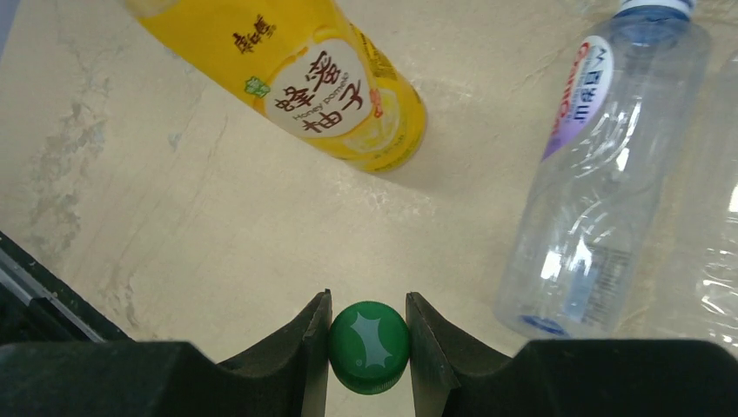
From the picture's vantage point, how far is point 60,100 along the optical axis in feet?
1.352

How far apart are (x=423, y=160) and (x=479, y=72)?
66 millimetres

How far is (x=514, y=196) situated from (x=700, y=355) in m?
0.201

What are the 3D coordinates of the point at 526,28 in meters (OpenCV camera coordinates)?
(0.094, -0.114, 0.232)

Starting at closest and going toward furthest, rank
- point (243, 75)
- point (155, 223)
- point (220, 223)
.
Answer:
point (243, 75)
point (220, 223)
point (155, 223)

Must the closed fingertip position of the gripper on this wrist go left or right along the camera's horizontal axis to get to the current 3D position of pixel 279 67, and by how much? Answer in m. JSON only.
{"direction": "left", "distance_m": 0.031}

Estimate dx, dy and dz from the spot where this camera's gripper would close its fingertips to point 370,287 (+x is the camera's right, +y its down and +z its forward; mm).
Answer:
(-1, 14, 108)

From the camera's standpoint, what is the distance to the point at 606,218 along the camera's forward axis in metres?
0.173

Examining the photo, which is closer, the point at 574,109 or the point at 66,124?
the point at 574,109

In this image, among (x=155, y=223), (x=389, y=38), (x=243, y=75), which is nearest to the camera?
(x=243, y=75)

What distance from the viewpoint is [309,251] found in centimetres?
27.5

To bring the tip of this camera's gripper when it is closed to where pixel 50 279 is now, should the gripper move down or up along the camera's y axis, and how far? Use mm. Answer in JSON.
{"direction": "down", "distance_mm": 34}

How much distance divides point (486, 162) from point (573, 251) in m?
0.077

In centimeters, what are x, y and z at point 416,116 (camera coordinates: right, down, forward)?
(2.5, -5.9, 23.2)

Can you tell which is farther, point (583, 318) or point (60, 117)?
point (60, 117)

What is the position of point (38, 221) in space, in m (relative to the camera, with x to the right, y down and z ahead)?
(-0.367, 0.009, 0.406)

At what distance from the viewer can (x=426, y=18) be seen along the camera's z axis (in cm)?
25.8

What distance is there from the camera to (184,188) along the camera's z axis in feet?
1.076

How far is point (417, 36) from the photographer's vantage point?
0.259 metres

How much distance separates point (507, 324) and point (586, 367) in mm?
187

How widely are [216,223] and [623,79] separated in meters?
0.289

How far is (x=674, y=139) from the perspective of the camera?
0.166 m

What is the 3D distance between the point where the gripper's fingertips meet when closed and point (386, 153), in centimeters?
10.4

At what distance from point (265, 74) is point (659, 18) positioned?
0.176 m

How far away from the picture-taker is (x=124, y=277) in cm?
34.7

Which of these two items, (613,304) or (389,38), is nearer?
(613,304)

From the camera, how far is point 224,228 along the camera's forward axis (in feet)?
1.007
